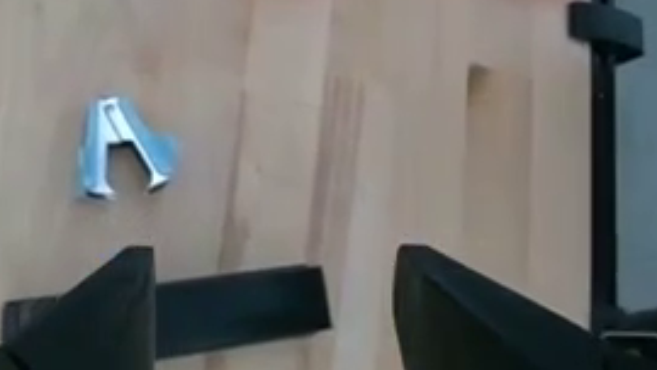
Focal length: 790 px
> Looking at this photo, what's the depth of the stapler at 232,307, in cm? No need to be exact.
I'd say 35cm.
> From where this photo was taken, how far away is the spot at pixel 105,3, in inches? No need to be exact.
Maybe 16in.
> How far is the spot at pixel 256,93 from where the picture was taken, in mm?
That's 434mm.
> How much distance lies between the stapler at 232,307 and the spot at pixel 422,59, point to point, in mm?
Straight line: 210mm.
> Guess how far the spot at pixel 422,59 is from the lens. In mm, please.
485mm.
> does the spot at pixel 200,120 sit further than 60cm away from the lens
nope
